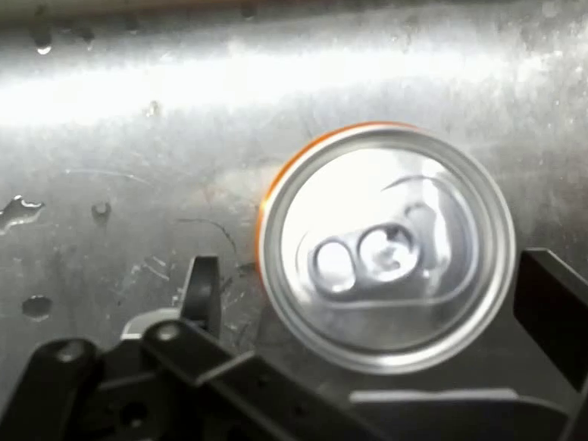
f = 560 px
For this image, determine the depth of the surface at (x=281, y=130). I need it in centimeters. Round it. The distance between the lens and the surface at (x=281, y=130) is 22 cm.
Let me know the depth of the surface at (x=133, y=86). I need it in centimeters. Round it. The depth of the surface at (x=133, y=86) is 22 cm.
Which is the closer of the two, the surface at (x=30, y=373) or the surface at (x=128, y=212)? Of the surface at (x=30, y=373) and the surface at (x=128, y=212), the shallower in depth is the surface at (x=30, y=373).
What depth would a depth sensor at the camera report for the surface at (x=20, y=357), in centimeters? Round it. The picture puts the surface at (x=20, y=357) at a depth of 22 cm.
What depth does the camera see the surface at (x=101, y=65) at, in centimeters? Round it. From where the picture was taken, the surface at (x=101, y=65) is about 21 cm away.
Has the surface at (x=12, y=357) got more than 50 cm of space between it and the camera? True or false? false
